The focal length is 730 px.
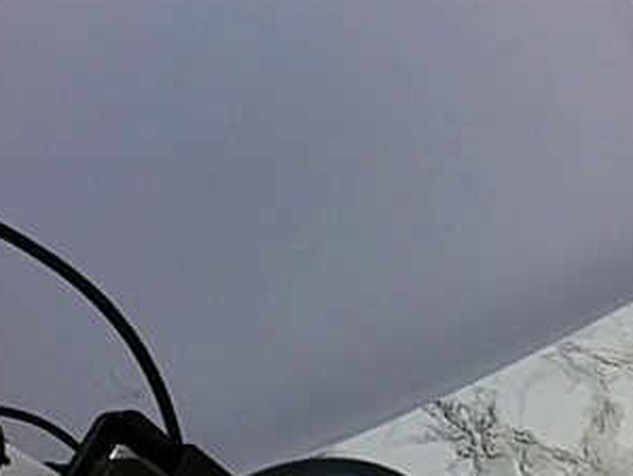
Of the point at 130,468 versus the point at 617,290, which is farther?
the point at 617,290

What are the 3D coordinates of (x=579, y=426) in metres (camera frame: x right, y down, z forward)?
(0.212, 0.155, 0.556)

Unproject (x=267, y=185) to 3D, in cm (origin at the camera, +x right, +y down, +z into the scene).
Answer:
(-4.2, -4.6, 63.3)

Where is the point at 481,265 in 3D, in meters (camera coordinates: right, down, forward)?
(0.165, 0.028, 0.717)

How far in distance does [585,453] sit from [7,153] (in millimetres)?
519

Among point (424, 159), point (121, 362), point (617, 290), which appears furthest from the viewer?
point (617, 290)

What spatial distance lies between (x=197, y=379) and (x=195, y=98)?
25.2 cm

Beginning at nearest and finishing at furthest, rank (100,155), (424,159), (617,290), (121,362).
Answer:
(100,155) → (121,362) → (424,159) → (617,290)

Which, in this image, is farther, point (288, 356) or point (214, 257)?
point (288, 356)

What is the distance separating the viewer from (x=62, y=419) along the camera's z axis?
2.053 feet

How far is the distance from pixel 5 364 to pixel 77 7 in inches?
12.28

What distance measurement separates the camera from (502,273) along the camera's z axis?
727mm

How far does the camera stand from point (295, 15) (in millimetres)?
604

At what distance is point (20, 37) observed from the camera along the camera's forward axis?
1.775 feet

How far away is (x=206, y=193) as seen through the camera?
24.35 inches

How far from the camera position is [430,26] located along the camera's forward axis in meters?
0.644

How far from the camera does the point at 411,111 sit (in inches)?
25.86

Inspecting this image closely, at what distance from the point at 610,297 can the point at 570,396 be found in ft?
0.759

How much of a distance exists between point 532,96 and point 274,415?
15.79 inches

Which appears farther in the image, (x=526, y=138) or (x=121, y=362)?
(x=526, y=138)

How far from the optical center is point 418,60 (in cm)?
64.7

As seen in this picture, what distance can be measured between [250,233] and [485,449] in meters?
0.272

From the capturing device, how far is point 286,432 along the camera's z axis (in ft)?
2.270
